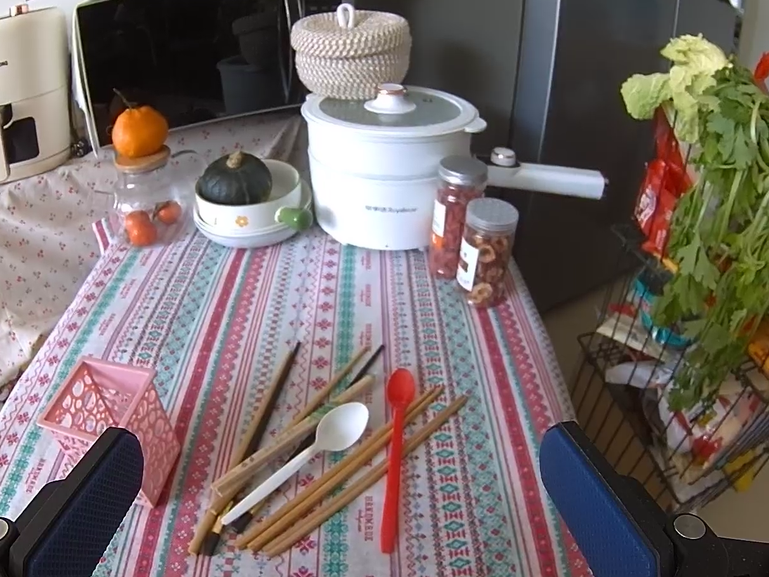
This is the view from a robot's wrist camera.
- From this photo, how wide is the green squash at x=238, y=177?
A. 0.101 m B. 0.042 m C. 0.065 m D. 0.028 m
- A
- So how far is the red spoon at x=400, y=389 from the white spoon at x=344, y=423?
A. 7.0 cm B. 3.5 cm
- A
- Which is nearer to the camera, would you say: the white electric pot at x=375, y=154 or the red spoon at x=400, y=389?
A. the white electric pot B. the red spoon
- B
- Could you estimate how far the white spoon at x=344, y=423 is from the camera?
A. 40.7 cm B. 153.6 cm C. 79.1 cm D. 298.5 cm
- A
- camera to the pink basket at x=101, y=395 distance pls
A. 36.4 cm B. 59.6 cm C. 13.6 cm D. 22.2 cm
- A
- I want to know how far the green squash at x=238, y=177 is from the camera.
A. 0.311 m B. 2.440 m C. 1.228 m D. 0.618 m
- D
